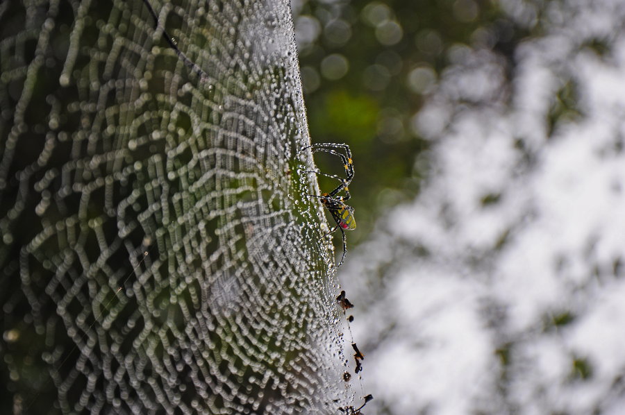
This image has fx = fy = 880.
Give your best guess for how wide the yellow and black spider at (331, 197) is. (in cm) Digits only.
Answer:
1.0
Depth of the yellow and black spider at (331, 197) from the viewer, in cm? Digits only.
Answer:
21.5
